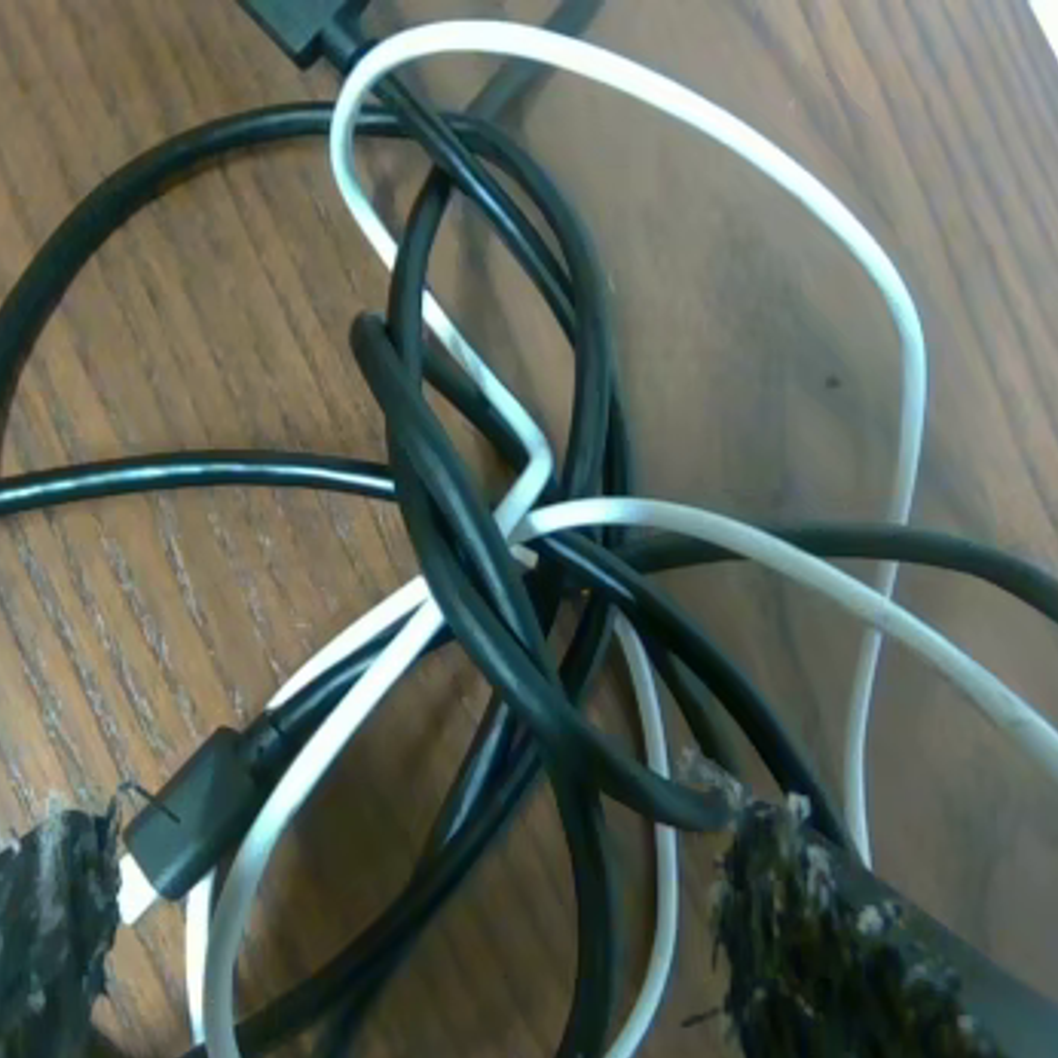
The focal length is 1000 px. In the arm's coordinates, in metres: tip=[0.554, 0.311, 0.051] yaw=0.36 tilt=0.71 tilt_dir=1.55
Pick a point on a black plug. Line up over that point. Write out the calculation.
Black plug: pixel (197, 811)
Where the gripper would land: (291, 861)
Offset right in the picture: about -0.015 m
Offset up in the picture: about 0.008 m
Picture right, in the arm's axes = (cos(yaw), sin(yaw)) = (cos(0.36), sin(0.36)) = (0.936, 0.352)
Picture up, in the arm's axes = (-sin(yaw), cos(yaw)) = (-0.352, 0.936)
Move = offset right * picture right + offset up * picture up = -0.015 * (0.936, 0.352) + 0.008 * (-0.352, 0.936) = (-0.017, 0.002) m
New position = tip + move = (0.554, 0.311) + (-0.017, 0.002) = (0.537, 0.313) m
Distance to move = sqrt((-0.017)^2 + 0.002^2) = 0.017 m
Lined up before the move (within 0.02 m)? 0.017 < 0.02, so yes
